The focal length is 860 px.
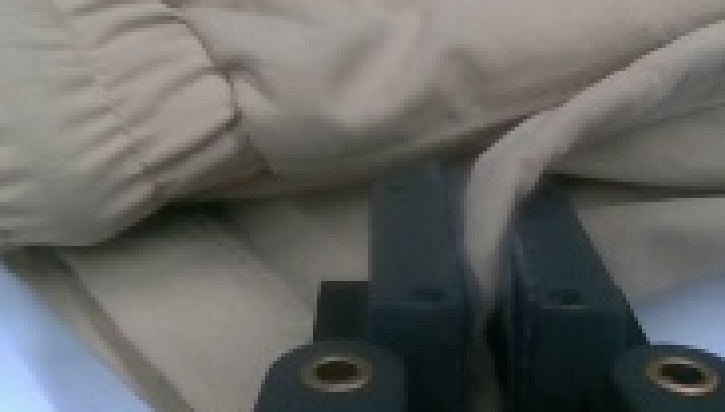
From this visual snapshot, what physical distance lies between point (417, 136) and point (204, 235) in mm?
32

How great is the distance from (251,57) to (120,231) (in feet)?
0.095

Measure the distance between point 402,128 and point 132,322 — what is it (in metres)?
0.041

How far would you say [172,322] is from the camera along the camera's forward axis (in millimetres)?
104

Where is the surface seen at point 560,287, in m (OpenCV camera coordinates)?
(0.018, 0.007, 0.078)

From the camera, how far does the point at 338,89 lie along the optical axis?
11.2 cm

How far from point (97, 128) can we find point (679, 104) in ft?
0.246

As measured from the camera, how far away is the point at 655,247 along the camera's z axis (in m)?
0.109

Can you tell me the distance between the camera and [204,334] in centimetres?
10.3

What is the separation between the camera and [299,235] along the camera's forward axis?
0.383ft

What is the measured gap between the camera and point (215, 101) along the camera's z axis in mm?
112

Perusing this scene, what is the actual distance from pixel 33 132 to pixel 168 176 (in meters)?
0.017

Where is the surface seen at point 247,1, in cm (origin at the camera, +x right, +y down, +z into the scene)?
(-1.7, -3.0, 12.9)

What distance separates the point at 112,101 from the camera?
113mm

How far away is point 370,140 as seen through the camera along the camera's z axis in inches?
4.32

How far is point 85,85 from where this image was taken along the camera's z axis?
0.115m

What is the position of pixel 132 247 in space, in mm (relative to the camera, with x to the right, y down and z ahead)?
(-30, 6, 114)
